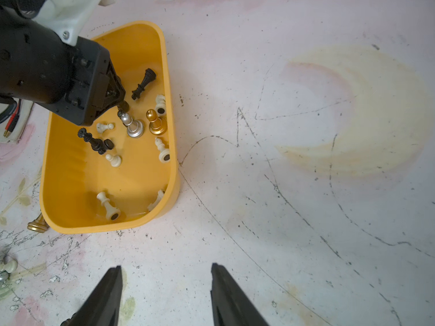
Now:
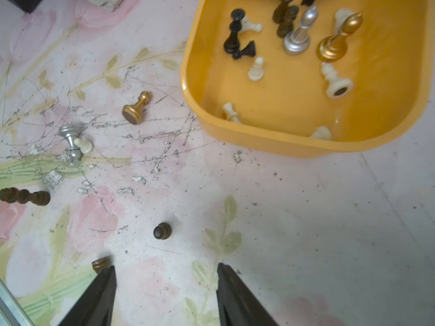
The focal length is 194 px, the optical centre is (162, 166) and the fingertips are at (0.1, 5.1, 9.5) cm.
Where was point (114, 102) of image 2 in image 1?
[27, 218]
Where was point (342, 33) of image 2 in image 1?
[157, 115]
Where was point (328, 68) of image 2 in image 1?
[157, 142]
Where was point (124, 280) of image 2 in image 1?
out of view
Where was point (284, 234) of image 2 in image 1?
[162, 285]
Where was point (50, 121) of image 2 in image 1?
out of view
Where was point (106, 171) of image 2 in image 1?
[30, 281]
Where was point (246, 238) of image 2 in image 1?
[138, 300]
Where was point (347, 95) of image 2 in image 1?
[171, 159]
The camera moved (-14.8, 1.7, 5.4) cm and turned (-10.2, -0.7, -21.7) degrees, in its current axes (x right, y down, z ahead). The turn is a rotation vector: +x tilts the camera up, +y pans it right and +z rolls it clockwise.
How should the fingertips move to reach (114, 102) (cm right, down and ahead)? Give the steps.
Match in image 1: (27, 218)
Lens distortion: small
Corrected for the turn = (27, 218) rotated by (10.2, 0.7, 21.7) degrees = (28, 131)
Shift in x = 28 - 114 = -86 px
Pixels from centre = 28 - 162 = -134 px
Depth = (focal length · move right - pixels from centre · move ahead) / shift = (194 · (-14.8) - (-134) · 5.4) / (-86) = (-2871.2 - (-723.6)) / (-86) = -2147.6 / (-86) = 25.0 cm
Right of the camera ≈ -6.3 cm
Down from the camera ≈ -7.7 cm
Offset = (right, down, depth) - fingertips = (-6.3, -7.7, 25.0) - (0.1, 5.1, 9.5) = (-6.4, -12.8, 15.5) cm
Would closing now pinch that exact spot? no
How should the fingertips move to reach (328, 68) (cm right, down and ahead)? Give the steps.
Match in image 1: (157, 142)
Lens distortion: small
Corrected for the turn = (157, 142) rotated by (10.2, 0.7, 21.7) degrees = (175, 107)
Shift in x = 175 - 328 = -153 px
Pixels from centre = 175 - 162 = 13 px
Depth = (focal length · move right - pixels from centre · move ahead) / shift = (194 · (-14.8) - 13 · 5.4) / (-153) = (-2871.2 - 70.2) / (-153) = -2941.4 / (-153) = 19.2 cm
Right of the camera ≈ 16.5 cm
Down from the camera ≈ -9.1 cm
Offset = (right, down, depth) - fingertips = (16.5, -9.1, 19.2) - (0.1, 5.1, 9.5) = (16.4, -14.2, 9.7) cm
Would closing now pinch that exact spot? no
